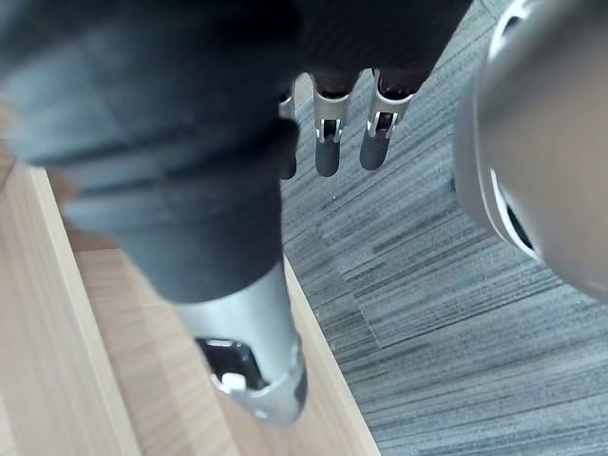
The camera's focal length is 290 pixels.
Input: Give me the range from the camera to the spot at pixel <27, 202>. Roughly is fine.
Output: 41 cm
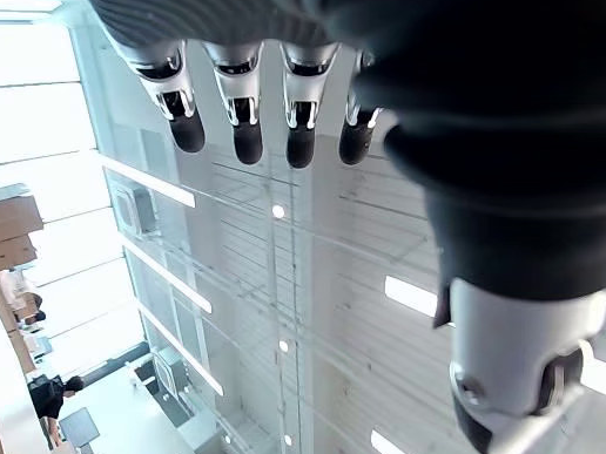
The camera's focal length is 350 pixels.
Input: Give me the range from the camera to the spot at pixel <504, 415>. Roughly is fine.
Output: 7 cm
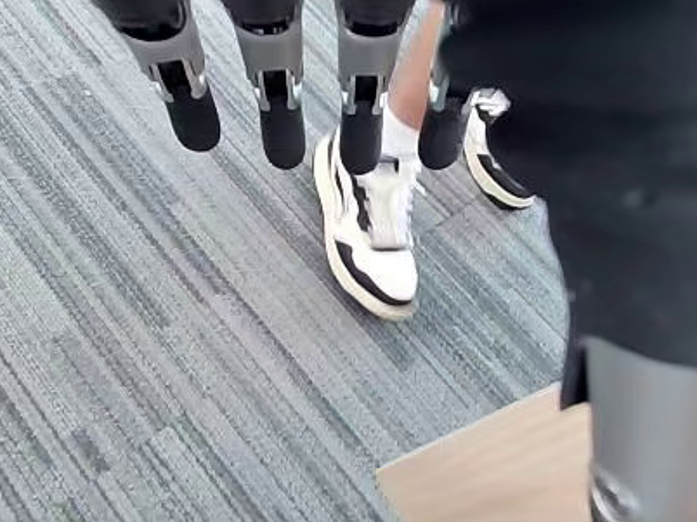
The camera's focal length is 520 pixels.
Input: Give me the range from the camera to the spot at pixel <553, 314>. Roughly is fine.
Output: 82 cm
